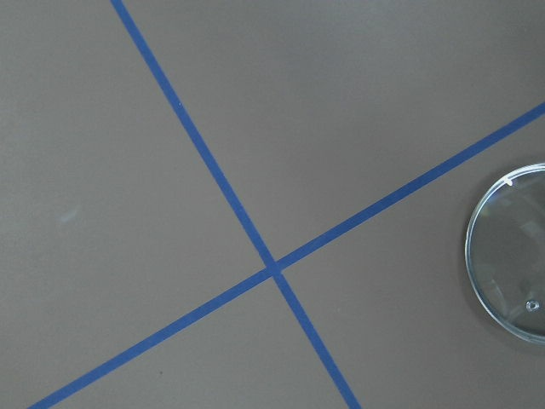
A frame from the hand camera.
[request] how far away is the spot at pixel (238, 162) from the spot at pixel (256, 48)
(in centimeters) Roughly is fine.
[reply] 12 centimeters
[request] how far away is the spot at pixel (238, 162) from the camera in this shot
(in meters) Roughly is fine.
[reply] 0.38 meters
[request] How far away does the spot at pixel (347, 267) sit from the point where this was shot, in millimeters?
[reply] 379 millimeters
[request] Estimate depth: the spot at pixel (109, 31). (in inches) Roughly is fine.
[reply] 15 inches
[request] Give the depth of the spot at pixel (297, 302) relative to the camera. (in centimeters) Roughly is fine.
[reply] 38 centimeters
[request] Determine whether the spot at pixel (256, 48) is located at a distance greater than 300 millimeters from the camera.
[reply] yes
